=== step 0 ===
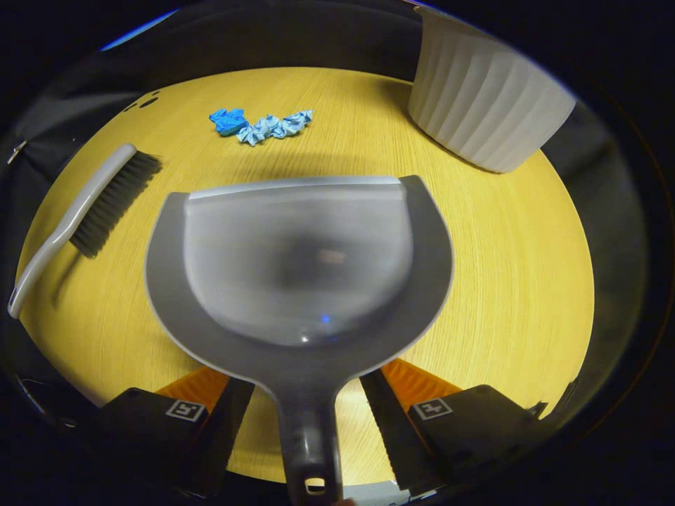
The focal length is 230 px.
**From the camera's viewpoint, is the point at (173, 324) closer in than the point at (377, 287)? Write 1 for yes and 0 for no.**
1

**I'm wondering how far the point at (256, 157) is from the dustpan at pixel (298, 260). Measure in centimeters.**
13.2 cm.

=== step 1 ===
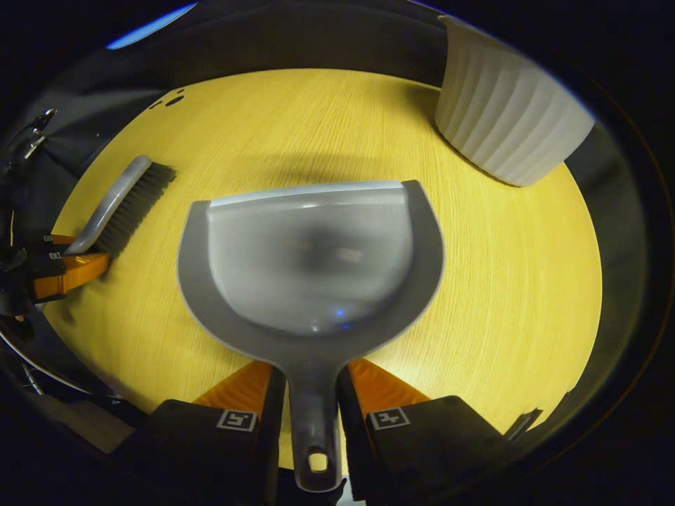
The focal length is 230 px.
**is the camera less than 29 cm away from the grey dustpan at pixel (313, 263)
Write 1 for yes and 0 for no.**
1

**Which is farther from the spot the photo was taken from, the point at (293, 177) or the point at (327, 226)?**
The point at (293, 177).

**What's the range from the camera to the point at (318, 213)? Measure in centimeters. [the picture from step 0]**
16.6 cm.

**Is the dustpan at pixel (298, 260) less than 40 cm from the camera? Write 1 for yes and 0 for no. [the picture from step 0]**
1

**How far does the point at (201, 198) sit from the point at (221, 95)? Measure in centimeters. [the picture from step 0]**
27.7 cm.

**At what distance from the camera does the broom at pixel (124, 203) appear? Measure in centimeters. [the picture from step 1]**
14.9 cm.

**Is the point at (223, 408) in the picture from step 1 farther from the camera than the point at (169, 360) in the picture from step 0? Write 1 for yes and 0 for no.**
0

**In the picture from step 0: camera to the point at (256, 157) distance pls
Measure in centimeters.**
19.5 cm.

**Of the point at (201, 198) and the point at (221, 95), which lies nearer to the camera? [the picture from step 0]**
The point at (201, 198).

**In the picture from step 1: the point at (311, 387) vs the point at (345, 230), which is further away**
The point at (345, 230).

